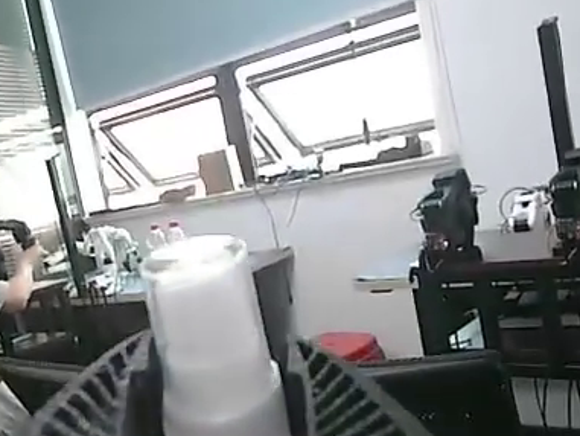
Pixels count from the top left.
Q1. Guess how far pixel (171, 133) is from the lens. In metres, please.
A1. 3.159 m

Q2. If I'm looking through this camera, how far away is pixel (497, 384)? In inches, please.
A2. 21.4 in

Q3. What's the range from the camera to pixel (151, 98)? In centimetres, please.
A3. 318.3 cm

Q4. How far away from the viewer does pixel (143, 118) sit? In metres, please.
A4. 3.237 m

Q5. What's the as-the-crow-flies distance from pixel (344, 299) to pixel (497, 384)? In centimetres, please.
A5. 217.7 cm

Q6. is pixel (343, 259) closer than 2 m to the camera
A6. No

